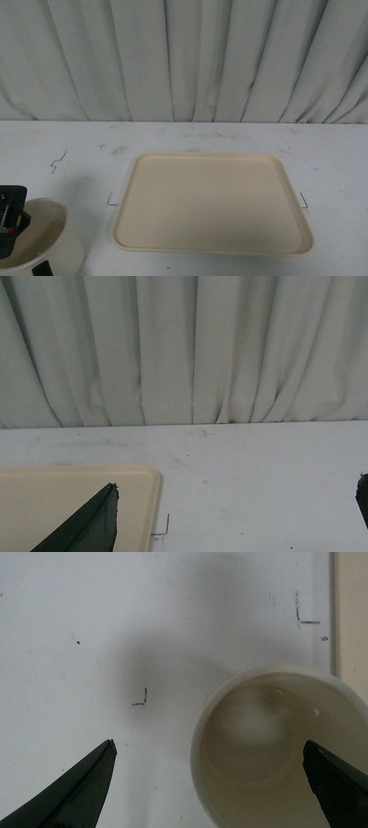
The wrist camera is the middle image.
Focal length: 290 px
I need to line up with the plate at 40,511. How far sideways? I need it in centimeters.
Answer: 24.3 cm to the left, roughly.
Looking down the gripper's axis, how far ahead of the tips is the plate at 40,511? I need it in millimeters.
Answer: 219 mm or so.
